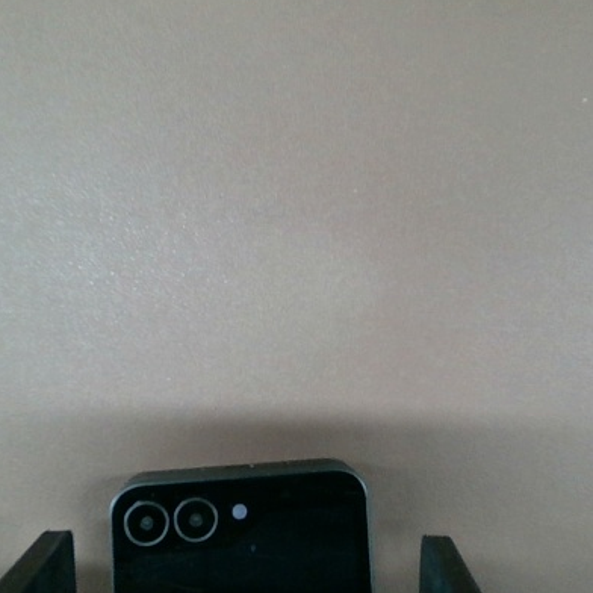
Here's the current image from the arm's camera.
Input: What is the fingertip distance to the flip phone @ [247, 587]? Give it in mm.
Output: 13
